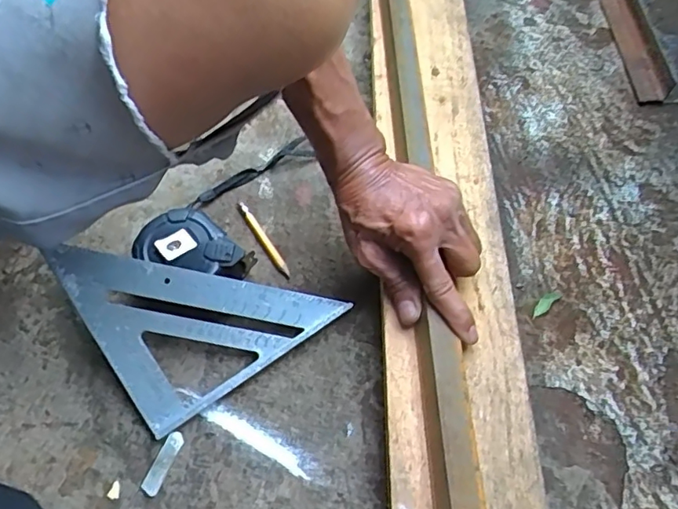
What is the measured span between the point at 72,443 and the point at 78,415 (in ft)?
0.070

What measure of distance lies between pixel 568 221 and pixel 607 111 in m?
0.153

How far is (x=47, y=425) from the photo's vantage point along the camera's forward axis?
0.425 meters

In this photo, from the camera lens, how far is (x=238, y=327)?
439 millimetres

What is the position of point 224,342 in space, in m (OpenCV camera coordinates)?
(-0.090, 0.069, 0.435)

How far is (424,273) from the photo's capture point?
394mm

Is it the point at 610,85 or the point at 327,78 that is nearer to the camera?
the point at 327,78

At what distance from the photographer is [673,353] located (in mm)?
452

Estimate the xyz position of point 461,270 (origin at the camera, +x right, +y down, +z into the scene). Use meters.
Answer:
(0.091, 0.012, 0.412)

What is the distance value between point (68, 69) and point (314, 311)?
0.936 feet

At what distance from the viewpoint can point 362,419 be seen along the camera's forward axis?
425 mm

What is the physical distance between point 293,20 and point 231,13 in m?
0.022

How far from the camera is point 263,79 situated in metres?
0.221

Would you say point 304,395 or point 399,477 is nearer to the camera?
point 399,477

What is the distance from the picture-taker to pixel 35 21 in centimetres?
19.7

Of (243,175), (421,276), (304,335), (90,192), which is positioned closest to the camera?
(90,192)

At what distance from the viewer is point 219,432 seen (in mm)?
421

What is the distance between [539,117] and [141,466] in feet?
1.621

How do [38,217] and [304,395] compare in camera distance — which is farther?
[304,395]

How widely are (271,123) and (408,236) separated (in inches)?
9.87

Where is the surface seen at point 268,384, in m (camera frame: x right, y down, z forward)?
(-0.056, 0.104, 0.441)

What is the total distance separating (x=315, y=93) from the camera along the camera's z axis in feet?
1.236

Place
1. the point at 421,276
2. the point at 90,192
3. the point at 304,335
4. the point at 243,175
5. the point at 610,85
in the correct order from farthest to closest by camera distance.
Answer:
the point at 610,85
the point at 243,175
the point at 304,335
the point at 421,276
the point at 90,192
